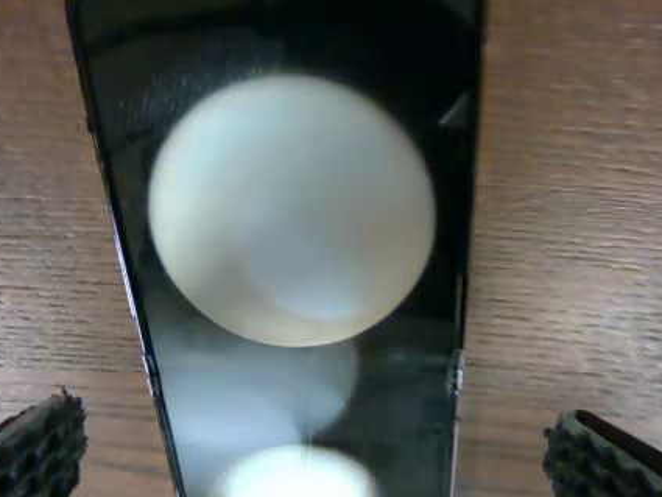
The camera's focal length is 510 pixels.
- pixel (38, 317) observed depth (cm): 12
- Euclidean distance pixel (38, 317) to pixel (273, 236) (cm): 6
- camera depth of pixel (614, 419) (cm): 12
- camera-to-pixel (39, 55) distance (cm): 10
